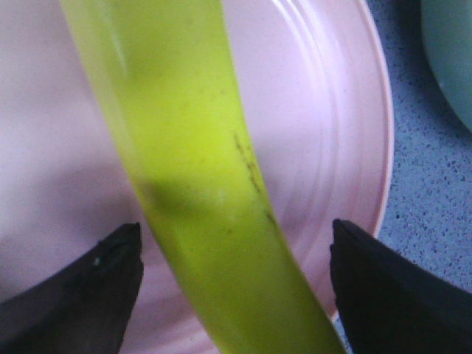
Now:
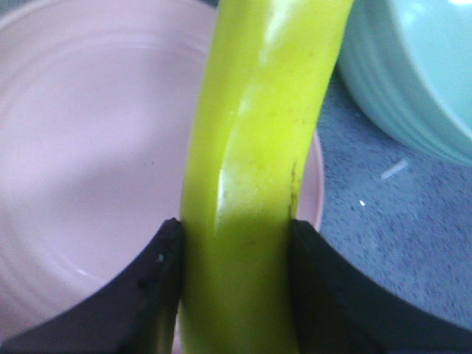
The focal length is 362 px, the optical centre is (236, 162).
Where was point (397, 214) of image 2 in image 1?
[443, 229]
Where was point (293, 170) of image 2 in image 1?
moved
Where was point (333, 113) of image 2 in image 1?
[398, 89]
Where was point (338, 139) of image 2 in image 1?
[398, 124]
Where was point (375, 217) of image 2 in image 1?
[420, 229]
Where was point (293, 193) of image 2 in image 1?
moved
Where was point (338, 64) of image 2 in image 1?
[436, 19]
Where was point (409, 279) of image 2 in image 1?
hidden
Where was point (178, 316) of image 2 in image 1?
on the gripper
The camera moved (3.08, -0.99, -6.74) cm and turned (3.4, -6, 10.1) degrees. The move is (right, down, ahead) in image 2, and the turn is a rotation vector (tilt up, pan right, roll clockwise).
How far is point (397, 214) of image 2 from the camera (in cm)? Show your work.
In image 1: (443, 229)
Lens distortion: small
Without the rotation = (443, 229) rotated by (-3.4, 6, -10.1) degrees = (511, 213)
Shift in x = 511 − 397 = 114 px
Pixels from centre = 511 − 236 = 275 px
Depth = (focal length × move right − pixels from centre × move ahead) / shift = (362 × 3.08 − 275 × (-6.74)) / 114 = (1114.96 − (-1853.5)) / 114 = 2968.46 / 114 = 26.0 cm
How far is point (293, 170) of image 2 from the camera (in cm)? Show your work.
In image 1: it moved, so can't triangulate
Depth ≈ 11.3 cm
